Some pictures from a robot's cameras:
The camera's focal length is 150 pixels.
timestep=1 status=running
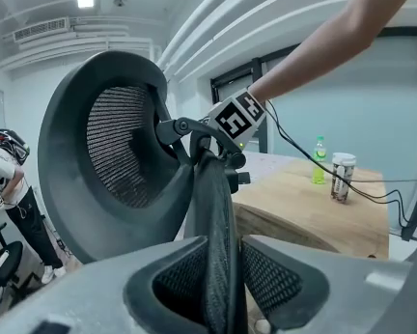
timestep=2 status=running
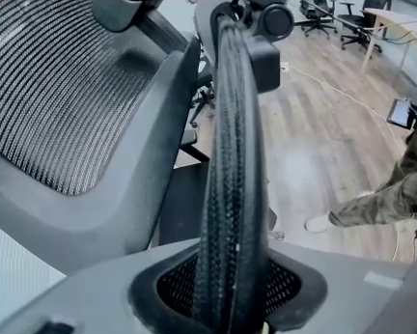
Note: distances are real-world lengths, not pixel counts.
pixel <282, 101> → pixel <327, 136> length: 23in
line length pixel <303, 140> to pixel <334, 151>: 11in
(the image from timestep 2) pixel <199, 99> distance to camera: 67in
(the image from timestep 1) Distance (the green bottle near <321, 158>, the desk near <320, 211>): 11in
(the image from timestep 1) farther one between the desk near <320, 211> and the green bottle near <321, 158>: the green bottle
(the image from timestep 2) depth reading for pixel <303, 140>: 42in
